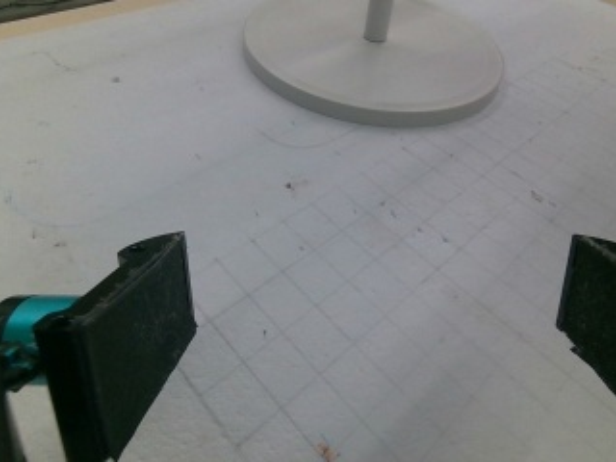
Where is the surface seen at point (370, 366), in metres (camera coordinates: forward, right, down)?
(0.168, 0.026, 0.055)

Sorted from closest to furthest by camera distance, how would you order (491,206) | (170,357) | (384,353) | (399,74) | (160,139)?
(170,357) < (384,353) < (491,206) < (160,139) < (399,74)

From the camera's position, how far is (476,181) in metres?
0.245

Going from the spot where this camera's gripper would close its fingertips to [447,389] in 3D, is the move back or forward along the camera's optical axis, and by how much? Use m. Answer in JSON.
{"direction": "forward", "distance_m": 0.050}

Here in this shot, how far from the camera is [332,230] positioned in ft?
0.702

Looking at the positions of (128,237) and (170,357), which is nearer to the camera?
(170,357)

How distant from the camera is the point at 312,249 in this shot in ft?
0.674

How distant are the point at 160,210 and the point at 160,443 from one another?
111 millimetres

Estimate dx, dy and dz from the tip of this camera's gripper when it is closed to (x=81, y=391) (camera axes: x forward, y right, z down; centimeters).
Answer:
(-5.0, -5.0, 1.6)

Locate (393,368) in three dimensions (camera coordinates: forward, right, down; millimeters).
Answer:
(168, 35, 56)

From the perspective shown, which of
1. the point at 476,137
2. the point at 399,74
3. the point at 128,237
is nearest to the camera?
the point at 128,237

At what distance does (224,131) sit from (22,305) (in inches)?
7.72

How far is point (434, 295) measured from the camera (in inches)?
7.55

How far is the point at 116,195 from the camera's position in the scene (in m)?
0.222

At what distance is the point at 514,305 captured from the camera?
190 millimetres

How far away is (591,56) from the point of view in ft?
1.211

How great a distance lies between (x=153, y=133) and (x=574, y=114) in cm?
29.9

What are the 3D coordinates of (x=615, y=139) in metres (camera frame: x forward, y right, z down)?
(0.283, 0.219, -0.065)

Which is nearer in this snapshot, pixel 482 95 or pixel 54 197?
pixel 54 197

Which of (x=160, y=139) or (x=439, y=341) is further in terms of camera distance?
(x=160, y=139)

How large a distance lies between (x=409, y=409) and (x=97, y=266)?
14.7 cm

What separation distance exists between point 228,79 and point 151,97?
5.4 centimetres

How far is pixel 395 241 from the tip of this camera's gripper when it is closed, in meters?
0.102

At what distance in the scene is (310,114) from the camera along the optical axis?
0.913 ft

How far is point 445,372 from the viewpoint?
168mm

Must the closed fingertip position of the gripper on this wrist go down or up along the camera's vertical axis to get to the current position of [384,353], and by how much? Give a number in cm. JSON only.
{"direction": "down", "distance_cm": 4.3}

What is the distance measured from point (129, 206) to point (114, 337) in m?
0.162
